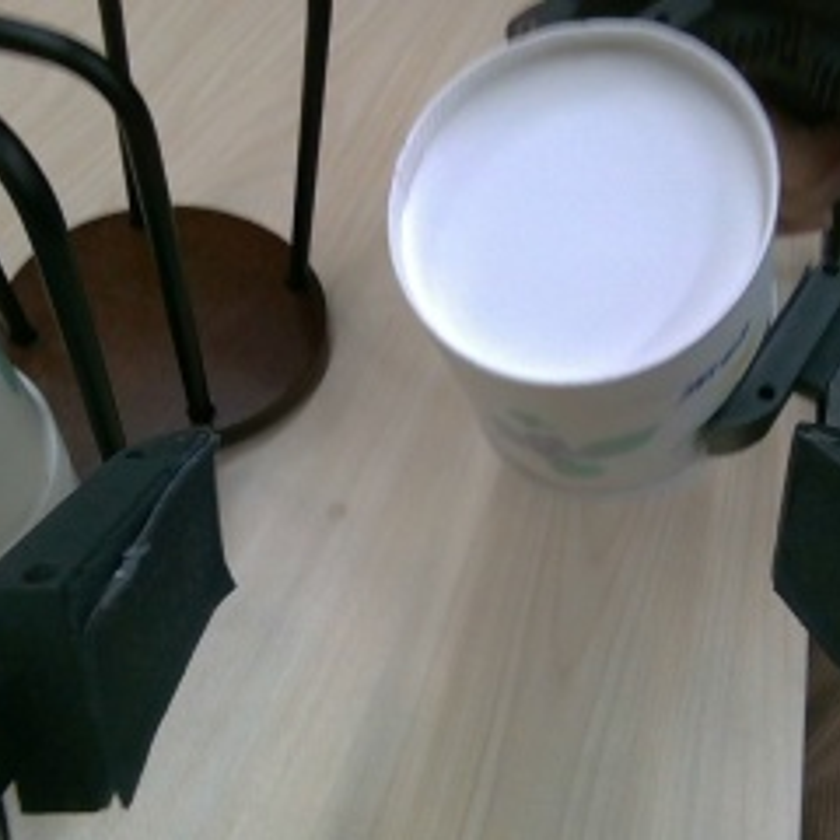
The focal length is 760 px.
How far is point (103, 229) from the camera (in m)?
0.274
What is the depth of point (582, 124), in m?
0.110
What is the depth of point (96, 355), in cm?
16.0
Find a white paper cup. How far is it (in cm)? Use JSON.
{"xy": [582, 190], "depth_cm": 10.9}
